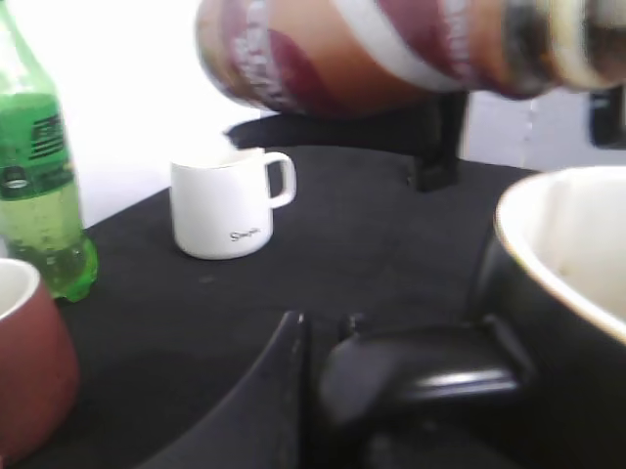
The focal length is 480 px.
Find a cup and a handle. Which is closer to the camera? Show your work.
Cup: pixel (222, 202), depth ≈ 41.4 cm
Handle: pixel (286, 197), depth ≈ 49.0 cm
Comparison: 41.4 < 49.0
Closer: cup
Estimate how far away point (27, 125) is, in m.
0.318
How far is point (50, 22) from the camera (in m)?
0.426
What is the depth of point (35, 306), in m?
0.241
